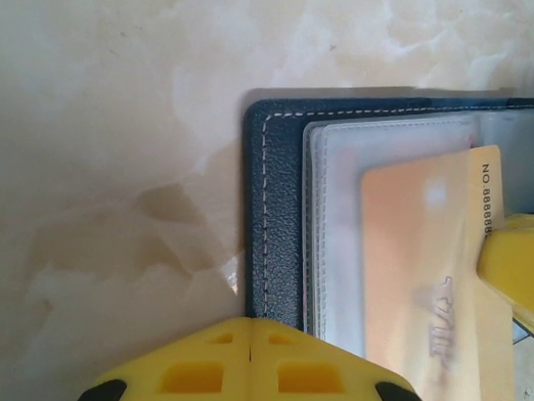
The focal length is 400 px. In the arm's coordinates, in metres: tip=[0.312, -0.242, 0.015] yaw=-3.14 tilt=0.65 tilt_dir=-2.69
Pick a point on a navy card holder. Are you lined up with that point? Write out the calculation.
Navy card holder: pixel (274, 220)
Where the gripper would land if lowered straight down: (245, 334)
Error right in the image ~ 0.005 m
Error up in the image ~ 0.028 m
Image right, in the arm's axes = (cos(yaw), sin(yaw)) = (cos(-3.14), sin(-3.14)) = (-1.000, -0.002)
Image up, in the arm's axes = (-sin(yaw), cos(yaw)) = (0.002, -1.000)
Move = error right * image right + error up * image up = 0.005 * (-1.000, -0.002) + 0.028 * (0.002, -1.000) = (-0.005, -0.028) m
Goal = tip + move = (0.312, -0.242) + (-0.005, -0.028) = (0.307, -0.270) m
Distance to move = sqrt((-0.005)**2 + (-0.028)**2) = 0.028 m
Lined up (within 0.02 m)? 0.028 >= 0.02, so no
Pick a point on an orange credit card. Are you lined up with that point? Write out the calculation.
Orange credit card: pixel (428, 281)
Where the gripper would land if lowered straight down: (245, 334)
Error right in the image ~ 0.054 m
Error up in the image ~ 0.005 m
Image right, in the arm's axes = (cos(yaw), sin(yaw)) = (cos(-3.14), sin(-3.14)) = (-1.000, -0.002)
Image up, in the arm's axes = (-sin(yaw), cos(yaw)) = (0.002, -1.000)
Move = error right * image right + error up * image up = 0.054 * (-1.000, -0.002) + 0.005 * (0.002, -1.000) = (-0.054, -0.005) m
Goal = tip + move = (0.312, -0.242) + (-0.054, -0.005) = (0.258, -0.247) m
Distance to move = sqrt((-0.054)**2 + (-0.005)**2) = 0.054 m
Lined up (within 0.02 m)? 0.054 >= 0.02, so no
